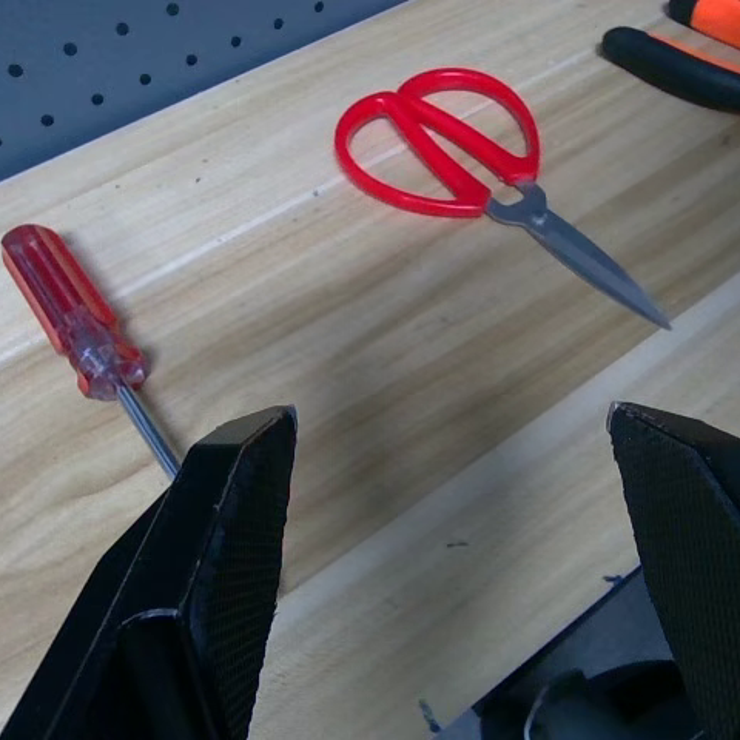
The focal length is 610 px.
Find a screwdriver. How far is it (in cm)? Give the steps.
Location: (74, 318)
Opposite edges: (73, 366), (120, 334)
Apparent span = sqrt((120 - 73)^2 + (366 - 334)^2) = 57 px
Physical span: about 1.8 cm
Depth = focal length * physical span / apparent span = 610 * 1.8 / 57 = 19.3 cm
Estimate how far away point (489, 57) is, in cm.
30.3
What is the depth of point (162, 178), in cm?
26.7
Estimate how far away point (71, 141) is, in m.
0.293
